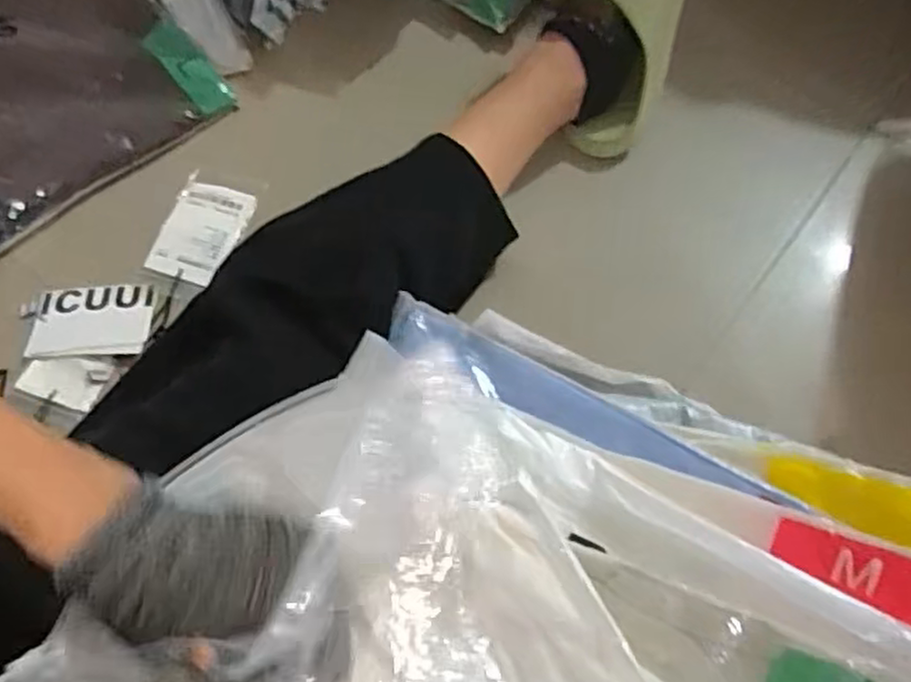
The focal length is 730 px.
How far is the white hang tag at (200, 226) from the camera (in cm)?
65.8
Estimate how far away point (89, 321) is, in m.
0.617
